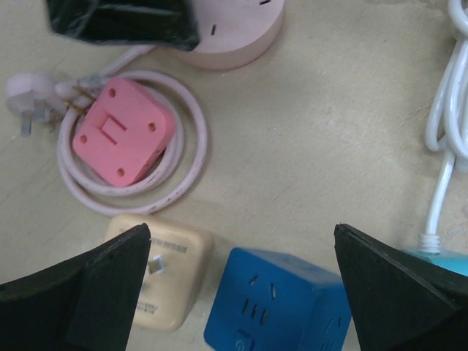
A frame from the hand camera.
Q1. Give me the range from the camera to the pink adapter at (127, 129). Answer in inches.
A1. 8.4 in.

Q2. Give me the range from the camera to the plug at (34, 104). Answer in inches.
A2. 8.5 in.

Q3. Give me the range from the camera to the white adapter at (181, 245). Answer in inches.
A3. 6.9 in.

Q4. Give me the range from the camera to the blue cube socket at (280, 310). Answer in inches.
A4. 6.2 in.

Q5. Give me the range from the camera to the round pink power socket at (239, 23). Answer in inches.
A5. 8.5 in.

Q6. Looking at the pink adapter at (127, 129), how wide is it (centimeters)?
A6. 5.8 cm.

